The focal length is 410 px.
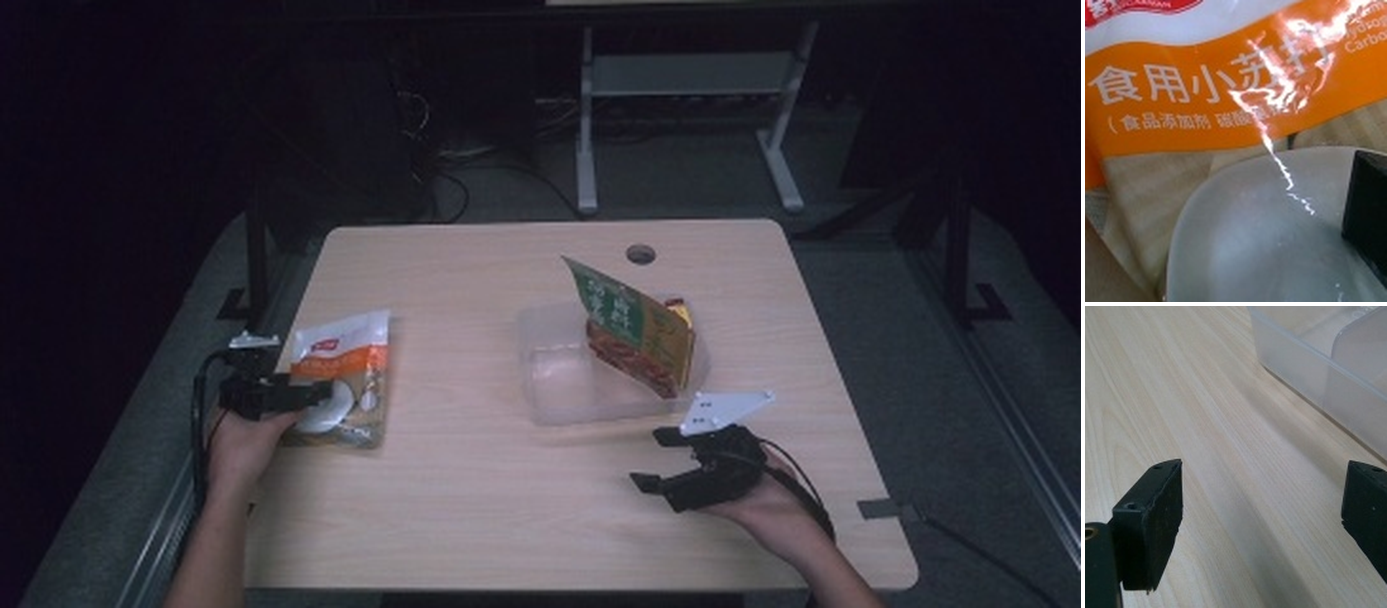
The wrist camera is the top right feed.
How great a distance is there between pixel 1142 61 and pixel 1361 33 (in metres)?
0.064

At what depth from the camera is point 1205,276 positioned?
8.8cm

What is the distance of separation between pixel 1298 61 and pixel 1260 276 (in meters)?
0.064

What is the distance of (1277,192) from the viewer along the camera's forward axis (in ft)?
0.323

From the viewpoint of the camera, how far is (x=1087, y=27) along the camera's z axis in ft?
0.411

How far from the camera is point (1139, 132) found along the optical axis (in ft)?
0.350

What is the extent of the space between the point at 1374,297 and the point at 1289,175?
3.1cm

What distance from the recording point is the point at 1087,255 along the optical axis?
111mm

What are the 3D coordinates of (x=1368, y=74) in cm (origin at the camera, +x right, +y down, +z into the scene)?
(3.7, -2.2, 12.6)

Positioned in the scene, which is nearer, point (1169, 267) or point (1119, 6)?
point (1169, 267)

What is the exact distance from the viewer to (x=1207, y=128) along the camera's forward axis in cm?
10.8

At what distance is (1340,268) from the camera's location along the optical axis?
95 millimetres

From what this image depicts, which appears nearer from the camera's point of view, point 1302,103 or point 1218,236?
point 1218,236

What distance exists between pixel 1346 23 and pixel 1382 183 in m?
0.060

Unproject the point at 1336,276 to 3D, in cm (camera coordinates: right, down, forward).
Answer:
(2.1, 2.7, 9.4)

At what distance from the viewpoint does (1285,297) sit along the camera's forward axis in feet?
0.297

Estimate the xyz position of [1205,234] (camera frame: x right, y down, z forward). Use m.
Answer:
(-0.007, 0.018, 0.091)

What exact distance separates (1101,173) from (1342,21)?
83mm

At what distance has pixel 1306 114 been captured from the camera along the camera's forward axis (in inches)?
4.59

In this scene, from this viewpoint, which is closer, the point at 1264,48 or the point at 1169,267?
the point at 1169,267
